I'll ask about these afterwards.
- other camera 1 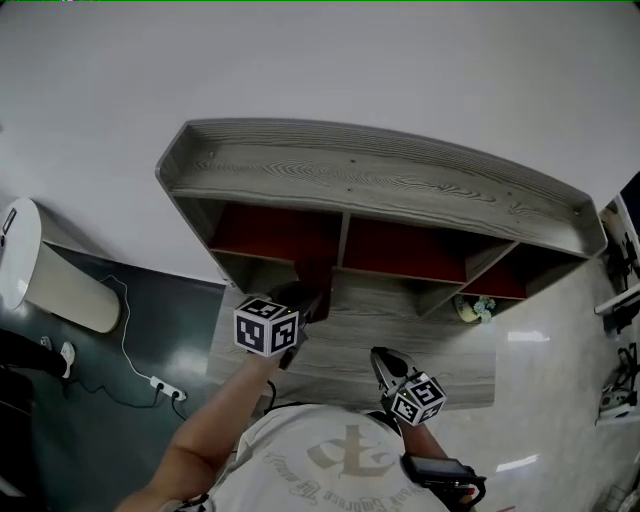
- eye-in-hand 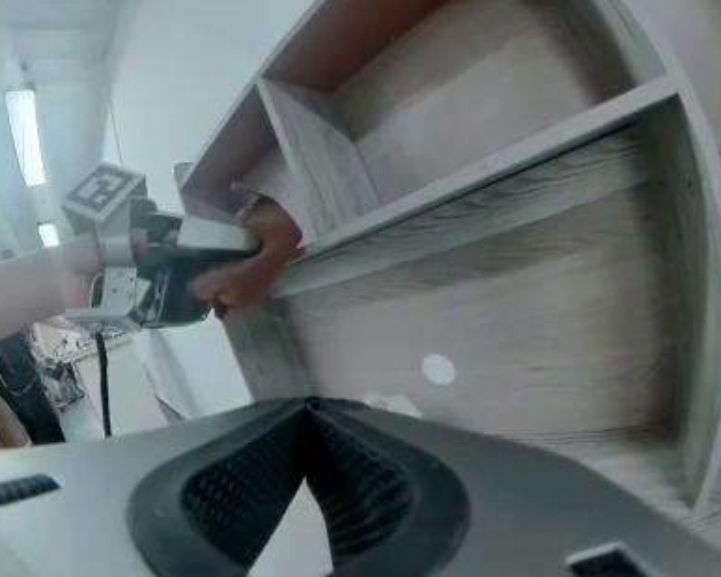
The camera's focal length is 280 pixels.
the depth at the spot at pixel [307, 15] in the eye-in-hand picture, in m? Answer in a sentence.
Seen from the camera, the spot at pixel [307, 15] in the eye-in-hand picture lies at a depth of 0.20 metres.
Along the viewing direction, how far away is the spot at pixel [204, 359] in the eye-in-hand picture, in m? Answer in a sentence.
By my estimate, the spot at pixel [204, 359] in the eye-in-hand picture is 1.00 metres from the camera.
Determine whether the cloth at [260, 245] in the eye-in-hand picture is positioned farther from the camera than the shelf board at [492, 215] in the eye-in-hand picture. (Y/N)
N
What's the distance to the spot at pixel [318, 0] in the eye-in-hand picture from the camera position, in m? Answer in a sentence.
Along the camera's viewing axis, the spot at pixel [318, 0] in the eye-in-hand picture is 0.19 metres out.
